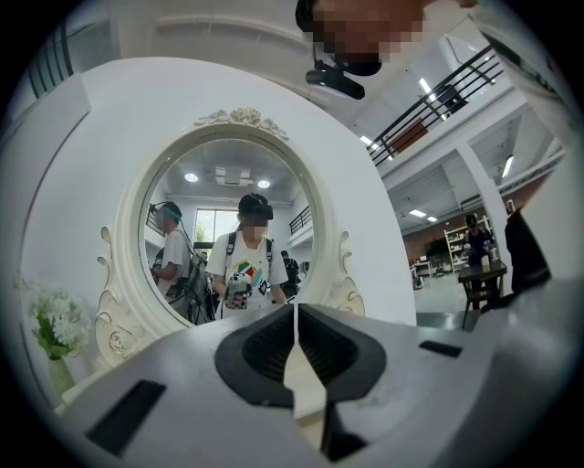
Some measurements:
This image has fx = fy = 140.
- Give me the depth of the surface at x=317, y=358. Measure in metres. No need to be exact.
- Close to 0.08 metres.
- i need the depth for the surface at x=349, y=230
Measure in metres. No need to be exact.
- I'd say 0.44 metres.
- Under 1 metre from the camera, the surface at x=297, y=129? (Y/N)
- Y.
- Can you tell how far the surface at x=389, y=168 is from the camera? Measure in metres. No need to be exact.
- 2.36 metres, roughly.
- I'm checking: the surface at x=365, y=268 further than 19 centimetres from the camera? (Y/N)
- Y.
